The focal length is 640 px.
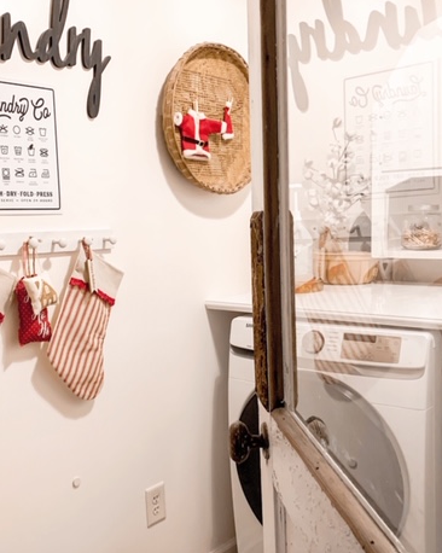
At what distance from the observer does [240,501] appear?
84.3 inches

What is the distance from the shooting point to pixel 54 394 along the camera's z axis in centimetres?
174

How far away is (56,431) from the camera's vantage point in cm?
175

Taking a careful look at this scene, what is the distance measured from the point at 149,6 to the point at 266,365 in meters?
1.39

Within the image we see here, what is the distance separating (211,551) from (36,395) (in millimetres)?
998

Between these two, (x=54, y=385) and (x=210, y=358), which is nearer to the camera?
(x=54, y=385)

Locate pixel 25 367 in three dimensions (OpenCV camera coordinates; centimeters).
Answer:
(-52, 24, 167)

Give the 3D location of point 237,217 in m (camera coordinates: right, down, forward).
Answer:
(0.06, -0.21, 2.33)

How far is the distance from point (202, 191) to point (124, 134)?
0.37 m

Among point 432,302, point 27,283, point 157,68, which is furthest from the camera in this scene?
point 157,68

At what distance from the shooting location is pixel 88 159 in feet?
5.90

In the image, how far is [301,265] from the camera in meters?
0.90

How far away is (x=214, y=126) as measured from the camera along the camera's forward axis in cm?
212

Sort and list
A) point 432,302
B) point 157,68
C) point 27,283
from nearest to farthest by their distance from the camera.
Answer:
point 432,302
point 27,283
point 157,68

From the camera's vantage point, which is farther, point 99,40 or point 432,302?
point 99,40

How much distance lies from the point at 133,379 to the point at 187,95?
901 mm

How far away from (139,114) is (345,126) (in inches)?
49.0

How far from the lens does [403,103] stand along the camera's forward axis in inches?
28.8

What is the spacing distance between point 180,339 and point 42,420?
0.57m

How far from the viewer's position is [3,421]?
162 centimetres

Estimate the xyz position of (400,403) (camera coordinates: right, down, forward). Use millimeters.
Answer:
(232, 165, 841)

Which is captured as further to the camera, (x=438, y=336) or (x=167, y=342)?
(x=167, y=342)

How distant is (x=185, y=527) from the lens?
2166 millimetres
